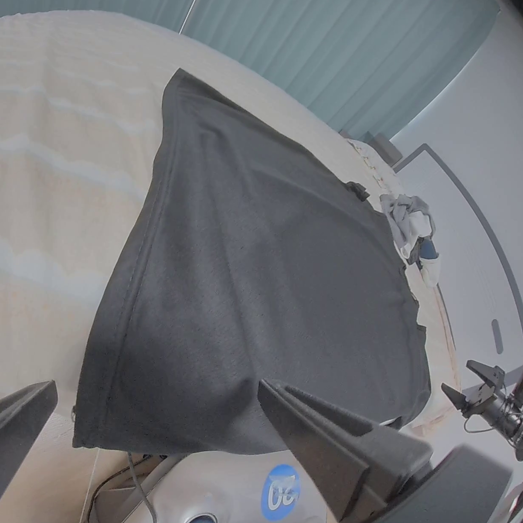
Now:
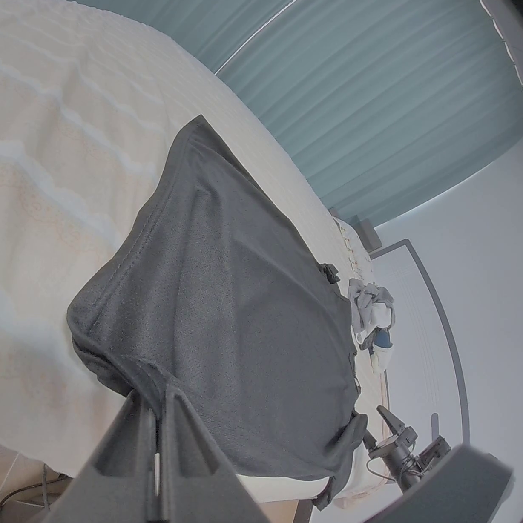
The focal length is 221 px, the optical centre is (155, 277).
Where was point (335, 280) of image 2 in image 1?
[365, 196]
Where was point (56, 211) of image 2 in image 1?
[76, 179]
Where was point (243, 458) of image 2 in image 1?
[322, 378]
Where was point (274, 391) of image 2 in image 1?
[334, 307]
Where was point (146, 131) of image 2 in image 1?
[134, 96]
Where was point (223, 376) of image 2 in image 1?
[280, 296]
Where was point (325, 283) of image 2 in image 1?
[355, 200]
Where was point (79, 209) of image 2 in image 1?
[96, 173]
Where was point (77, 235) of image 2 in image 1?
[102, 194]
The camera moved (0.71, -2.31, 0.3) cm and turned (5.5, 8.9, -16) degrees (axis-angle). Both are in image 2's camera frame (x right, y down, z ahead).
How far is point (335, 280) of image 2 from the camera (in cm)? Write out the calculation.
Match in image 1: (365, 196)
Lens distortion: too large to triangulate
Estimated depth ≈ 40.5 cm
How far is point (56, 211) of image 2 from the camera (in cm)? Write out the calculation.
Match in image 1: (76, 179)
Lens distortion: too large to triangulate
Estimated depth ≈ 12.0 cm
